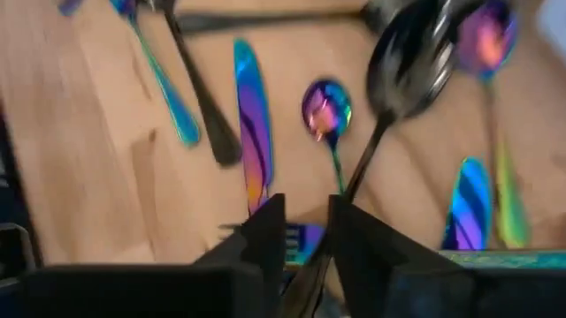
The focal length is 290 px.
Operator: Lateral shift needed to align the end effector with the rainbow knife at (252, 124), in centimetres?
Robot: 3.0 centimetres left or so.
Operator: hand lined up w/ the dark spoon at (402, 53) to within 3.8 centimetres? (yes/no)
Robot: no
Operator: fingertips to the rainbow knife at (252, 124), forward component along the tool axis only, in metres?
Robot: Still 0.093 metres.
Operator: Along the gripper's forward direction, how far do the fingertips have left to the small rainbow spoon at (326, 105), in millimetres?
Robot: About 83 millimetres.
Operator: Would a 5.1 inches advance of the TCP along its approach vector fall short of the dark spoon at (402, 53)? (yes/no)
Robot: no
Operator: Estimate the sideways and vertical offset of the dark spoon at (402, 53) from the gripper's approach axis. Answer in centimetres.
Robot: Go 5.0 centimetres right and 5.4 centimetres up.
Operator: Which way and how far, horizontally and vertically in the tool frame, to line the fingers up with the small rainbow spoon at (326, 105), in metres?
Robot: Shift 0.018 metres right and 0.023 metres up.
